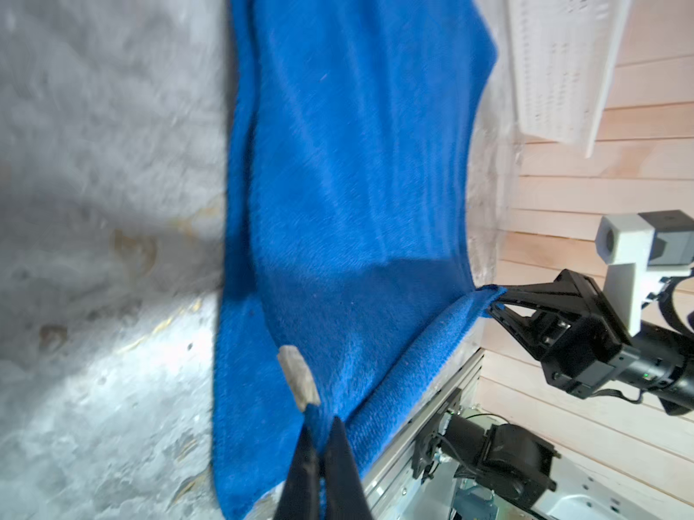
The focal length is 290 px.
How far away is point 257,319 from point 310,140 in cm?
8.5

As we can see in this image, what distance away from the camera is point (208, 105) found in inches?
4.22

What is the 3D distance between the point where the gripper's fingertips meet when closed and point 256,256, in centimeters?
7.4

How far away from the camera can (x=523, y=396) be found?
0.730 meters

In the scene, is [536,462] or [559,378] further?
[536,462]

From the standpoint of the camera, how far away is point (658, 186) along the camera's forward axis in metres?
0.601

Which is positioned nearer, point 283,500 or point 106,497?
point 283,500

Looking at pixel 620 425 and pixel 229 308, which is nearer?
pixel 229 308

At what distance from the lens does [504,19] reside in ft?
1.216

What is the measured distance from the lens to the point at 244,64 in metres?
0.113

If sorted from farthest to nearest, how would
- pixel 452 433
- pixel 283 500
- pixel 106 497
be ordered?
pixel 452 433
pixel 106 497
pixel 283 500

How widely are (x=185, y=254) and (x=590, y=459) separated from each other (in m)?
0.906

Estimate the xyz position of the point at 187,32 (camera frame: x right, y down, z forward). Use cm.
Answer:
(-5.5, -7.3, 9.8)

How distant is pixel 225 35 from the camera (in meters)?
0.108

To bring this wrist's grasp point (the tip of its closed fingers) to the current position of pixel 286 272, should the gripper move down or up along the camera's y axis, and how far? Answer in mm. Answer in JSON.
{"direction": "up", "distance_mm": 47}

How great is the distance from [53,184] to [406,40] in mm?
194

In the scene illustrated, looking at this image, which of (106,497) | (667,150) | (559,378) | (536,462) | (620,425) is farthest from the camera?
(620,425)

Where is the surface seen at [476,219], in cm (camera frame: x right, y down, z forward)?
(18.6, -5.3, 44.5)

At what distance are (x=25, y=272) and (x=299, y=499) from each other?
94 mm

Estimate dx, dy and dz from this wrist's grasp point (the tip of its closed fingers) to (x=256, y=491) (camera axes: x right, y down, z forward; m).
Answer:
(-0.043, 0.070, 0.067)

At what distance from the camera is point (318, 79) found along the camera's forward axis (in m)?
0.138

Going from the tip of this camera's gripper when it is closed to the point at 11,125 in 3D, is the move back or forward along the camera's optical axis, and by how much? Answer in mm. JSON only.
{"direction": "back", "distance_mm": 24}

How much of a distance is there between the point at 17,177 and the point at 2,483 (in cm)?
8.6

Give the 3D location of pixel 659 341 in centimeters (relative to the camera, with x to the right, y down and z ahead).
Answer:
(26.6, 6.6, 27.2)

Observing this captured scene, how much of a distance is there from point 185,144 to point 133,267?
45 millimetres

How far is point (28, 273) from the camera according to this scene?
0.247 ft

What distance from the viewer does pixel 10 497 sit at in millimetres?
79
